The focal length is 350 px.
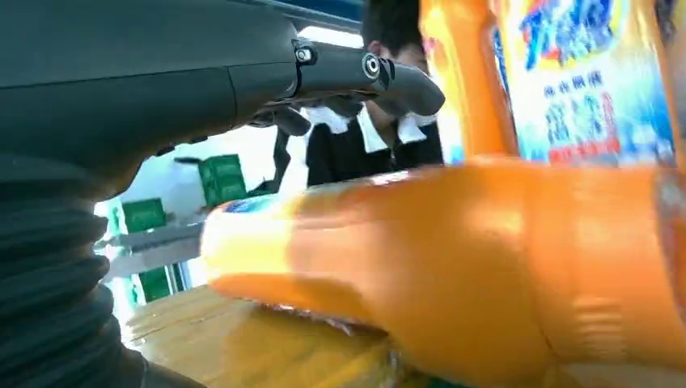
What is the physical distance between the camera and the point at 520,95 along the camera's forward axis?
0.227 meters

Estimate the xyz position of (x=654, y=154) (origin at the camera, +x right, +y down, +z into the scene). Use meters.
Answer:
(0.164, -0.022, 0.184)

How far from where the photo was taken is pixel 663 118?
186 millimetres

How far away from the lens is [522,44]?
0.221 meters

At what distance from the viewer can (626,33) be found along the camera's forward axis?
190 mm

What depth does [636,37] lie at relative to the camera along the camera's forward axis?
0.620 feet

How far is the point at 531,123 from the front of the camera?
0.729 feet

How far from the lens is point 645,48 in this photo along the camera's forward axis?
189 mm

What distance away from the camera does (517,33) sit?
0.222 metres

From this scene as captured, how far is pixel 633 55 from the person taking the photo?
18.9 centimetres
